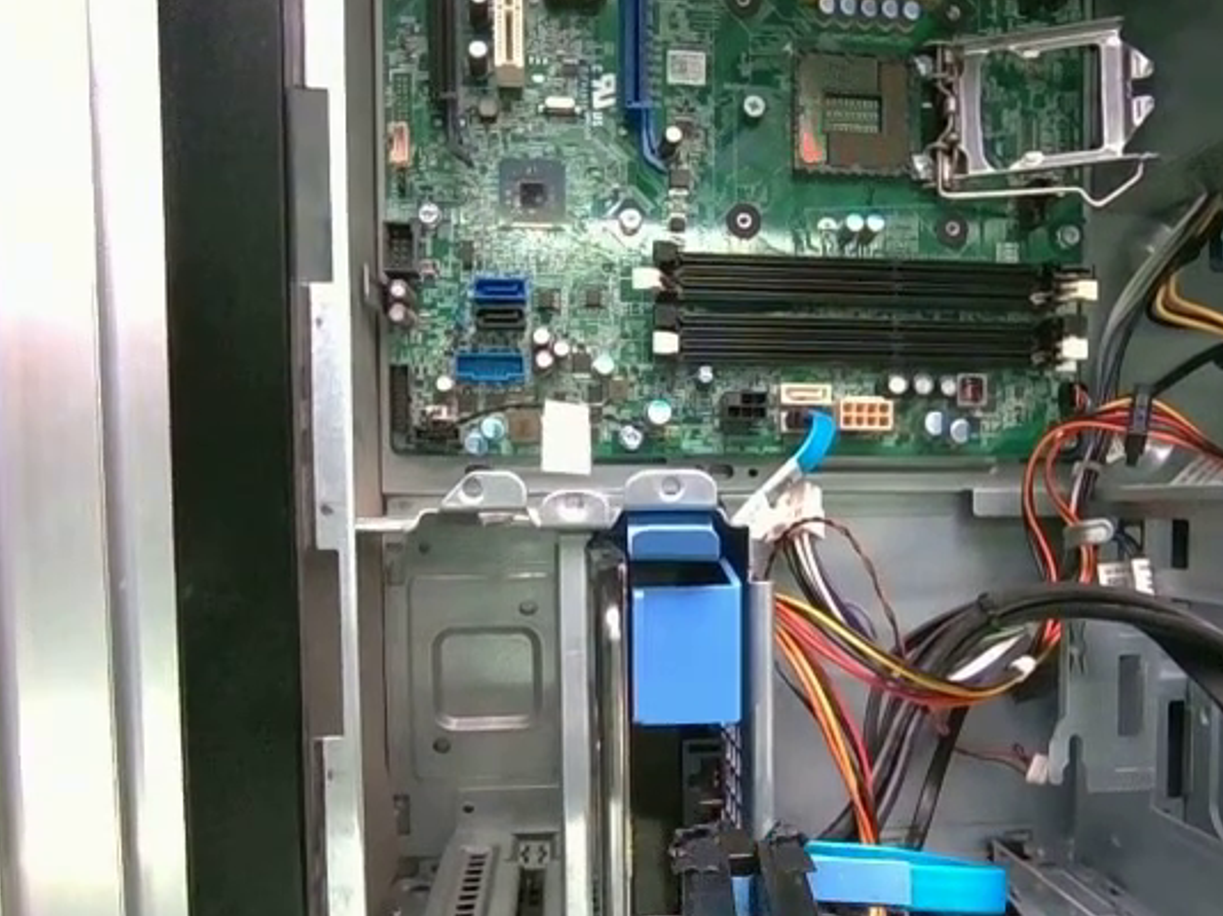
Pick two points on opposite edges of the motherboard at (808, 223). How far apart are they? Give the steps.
True size: about 24.5 cm
Endpoints: (383, 223), (1082, 223)
Size in pixels = 1082 - 383 = 699 px
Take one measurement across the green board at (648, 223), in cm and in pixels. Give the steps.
True size: about 24.2 cm
Endpoints: (392, 223), (1082, 223)
Size in pixels = 1082 - 392 = 690 px
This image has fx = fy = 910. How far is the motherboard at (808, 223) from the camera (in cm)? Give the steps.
Distance from the camera = focal length * true size / size in pixels = 910 * 24.5 / 699 = 31.9 cm
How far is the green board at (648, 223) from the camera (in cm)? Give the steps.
Distance from the camera = focal length * true size / size in pixels = 910 * 24.2 / 690 = 31.9 cm
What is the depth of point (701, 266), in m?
0.304
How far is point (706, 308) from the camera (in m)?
0.308
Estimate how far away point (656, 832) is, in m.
0.179
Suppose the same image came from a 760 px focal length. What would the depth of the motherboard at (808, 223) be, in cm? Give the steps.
Distance from the camera = focal length * true size / size in pixels = 760 * 24.5 / 699 = 26.6 cm
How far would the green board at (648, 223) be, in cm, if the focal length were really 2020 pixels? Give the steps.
Distance from the camera = focal length * true size / size in pixels = 2020 * 24.2 / 690 = 70.8 cm
